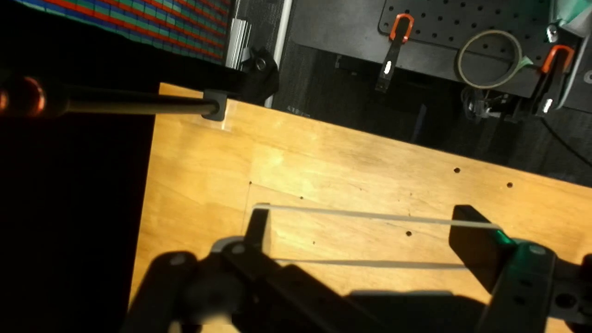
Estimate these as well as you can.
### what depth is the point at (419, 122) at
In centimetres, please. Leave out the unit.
137.2

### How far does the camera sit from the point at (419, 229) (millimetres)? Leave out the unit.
578

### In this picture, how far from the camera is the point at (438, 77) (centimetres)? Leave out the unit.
58.1

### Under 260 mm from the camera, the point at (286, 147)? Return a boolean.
False

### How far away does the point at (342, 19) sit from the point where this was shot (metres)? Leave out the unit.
0.608

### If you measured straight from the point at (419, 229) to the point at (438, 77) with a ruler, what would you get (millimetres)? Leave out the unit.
263

